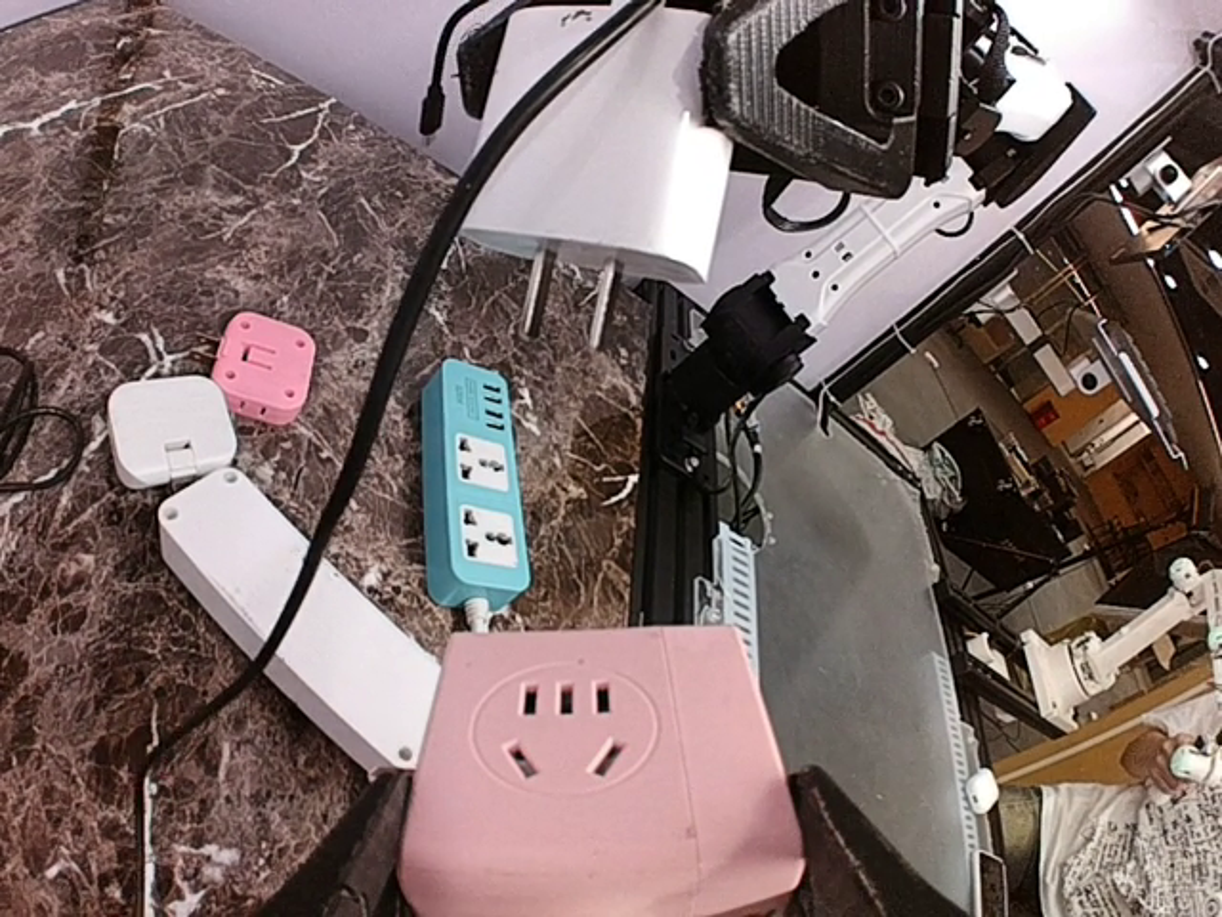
Is the teal power strip located at [478, 558] narrow enough to go between the gripper's fingers at their full opening of 10 cm?
yes
I need the teal power strip located at [478, 558] at the pink socket cube located at [264, 362]. Do I move it left or right in the picture?
left
which direction does the teal power strip located at [478, 558] need to be dragged to reach the small white adapter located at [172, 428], right or left?
left
Getting the small white adapter to the white power strip located at [358, 677] means moving it which way on screen, right or left?
right
Moving the white power strip located at [358, 677] toward the pink socket cube located at [264, 362]: up or down, as seen in the picture?
up
